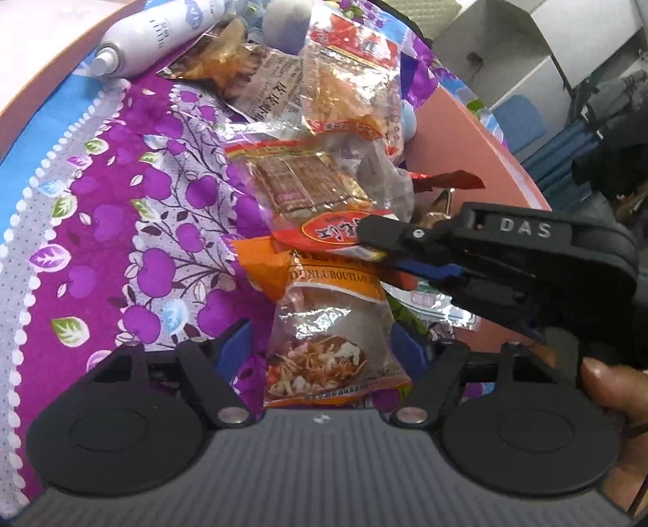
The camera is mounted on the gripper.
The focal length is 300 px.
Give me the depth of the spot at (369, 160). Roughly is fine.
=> 9 inches.
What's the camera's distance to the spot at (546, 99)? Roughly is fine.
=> 58 inches.
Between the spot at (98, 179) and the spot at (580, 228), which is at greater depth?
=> The spot at (98, 179).
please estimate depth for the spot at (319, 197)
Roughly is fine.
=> 8 inches.
